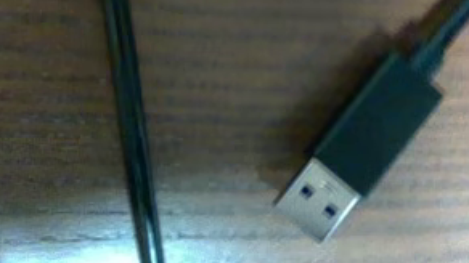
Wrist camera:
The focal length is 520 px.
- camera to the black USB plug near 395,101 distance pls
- 0.103 metres
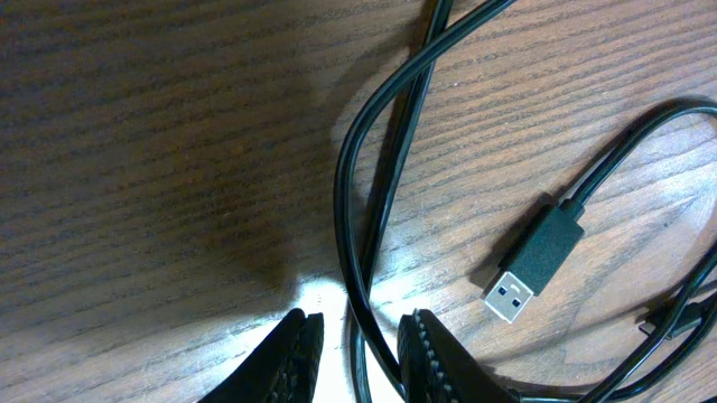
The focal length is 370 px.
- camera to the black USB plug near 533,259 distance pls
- 0.122 metres
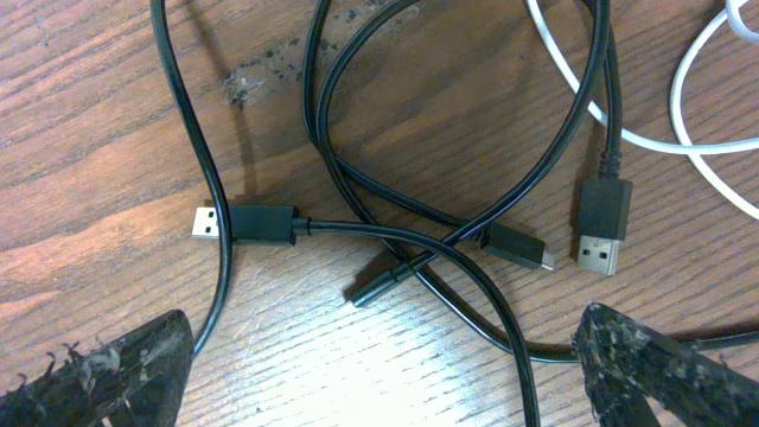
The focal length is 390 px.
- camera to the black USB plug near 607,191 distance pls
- 0.133 metres
